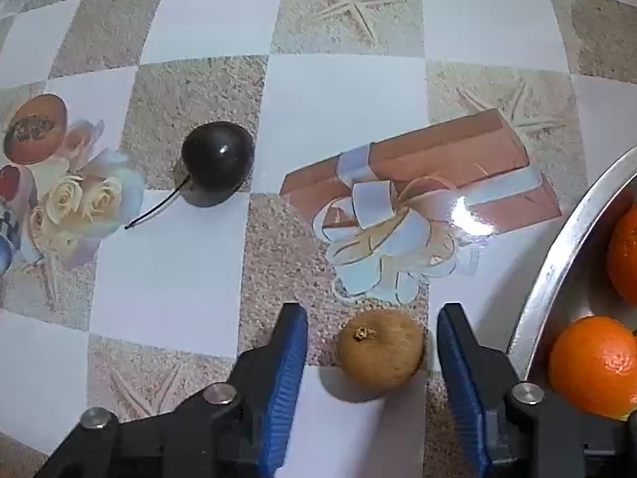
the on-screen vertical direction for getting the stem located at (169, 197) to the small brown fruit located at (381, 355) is down
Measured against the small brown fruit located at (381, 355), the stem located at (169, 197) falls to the left in the image.
